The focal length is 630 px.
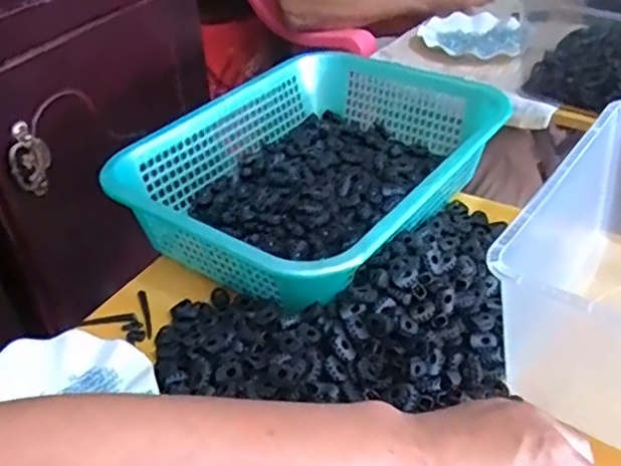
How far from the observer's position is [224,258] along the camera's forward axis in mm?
577

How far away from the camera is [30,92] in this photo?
28.55 inches

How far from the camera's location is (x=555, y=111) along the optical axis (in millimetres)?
872

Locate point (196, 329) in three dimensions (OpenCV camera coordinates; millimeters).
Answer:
(-102, 86, 563)

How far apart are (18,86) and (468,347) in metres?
0.556

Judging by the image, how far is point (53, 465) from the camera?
287 mm

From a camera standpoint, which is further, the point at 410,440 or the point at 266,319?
the point at 266,319

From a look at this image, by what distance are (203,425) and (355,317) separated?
0.208 m

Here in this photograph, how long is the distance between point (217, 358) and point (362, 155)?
12.95 inches

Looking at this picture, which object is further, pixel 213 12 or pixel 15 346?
pixel 213 12

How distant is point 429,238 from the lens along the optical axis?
0.593m

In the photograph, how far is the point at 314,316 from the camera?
1.707 feet

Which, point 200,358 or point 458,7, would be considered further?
point 458,7

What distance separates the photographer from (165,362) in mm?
534

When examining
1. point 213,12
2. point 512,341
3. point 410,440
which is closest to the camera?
point 410,440

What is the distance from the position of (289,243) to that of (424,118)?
11.25 inches

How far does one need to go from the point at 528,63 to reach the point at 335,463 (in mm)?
786

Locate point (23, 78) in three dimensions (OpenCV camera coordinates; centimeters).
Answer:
(-31.9, -17.1, 70.1)

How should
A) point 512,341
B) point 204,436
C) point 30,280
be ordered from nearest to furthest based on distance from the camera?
point 204,436 < point 512,341 < point 30,280

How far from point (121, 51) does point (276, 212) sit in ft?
1.131

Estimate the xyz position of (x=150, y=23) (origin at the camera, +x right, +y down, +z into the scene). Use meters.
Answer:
(-0.209, -0.273, 0.821)

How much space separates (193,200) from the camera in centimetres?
71.8

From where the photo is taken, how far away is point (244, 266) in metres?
0.567
